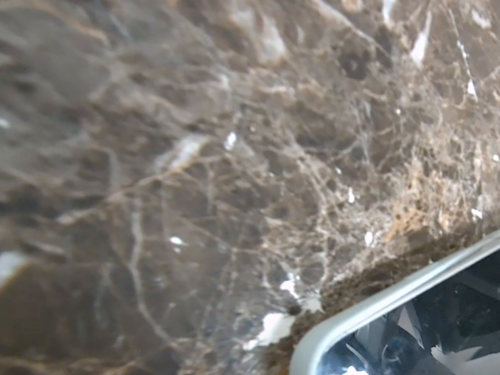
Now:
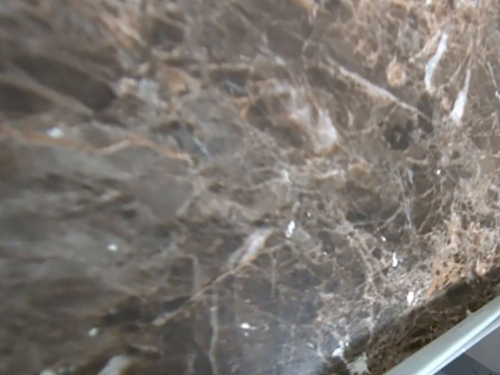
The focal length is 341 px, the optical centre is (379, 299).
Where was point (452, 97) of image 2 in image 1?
[412, 36]
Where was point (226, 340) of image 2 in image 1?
[152, 253]
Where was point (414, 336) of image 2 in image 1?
[373, 280]
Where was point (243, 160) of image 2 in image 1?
[172, 54]
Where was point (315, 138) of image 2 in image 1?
[260, 47]
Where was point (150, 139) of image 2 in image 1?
[53, 5]
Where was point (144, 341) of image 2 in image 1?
[45, 239]
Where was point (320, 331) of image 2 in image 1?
[266, 260]
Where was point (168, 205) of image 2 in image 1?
[77, 86]
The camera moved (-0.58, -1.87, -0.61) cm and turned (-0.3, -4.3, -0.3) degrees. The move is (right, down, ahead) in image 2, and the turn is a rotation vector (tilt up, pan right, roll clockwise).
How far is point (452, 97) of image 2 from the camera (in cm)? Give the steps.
Same point in image 1: (412, 36)
Lens distortion: small, but non-square pixels can throw off triangulation
Depth by eye ≈ 12.7 cm
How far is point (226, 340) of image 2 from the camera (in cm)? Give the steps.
Same point in image 1: (152, 253)
Lens distortion: small
With the camera's turn undone = (152, 253) rotated by (0.3, 4.3, 0.3) degrees = (187, 252)
Parallax in y = 252 - 340 = -88 px
Pixels from centre = 252 - 299 = -47 px
Depth = (focal length * move down - pixels from centre * move ahead) / parallax = (341 * (-1.87) - (-47) * (-0.61)) / (-88) = (-637.67 - 28.67) / (-88) = -666.34 / (-88) = 7.6 cm
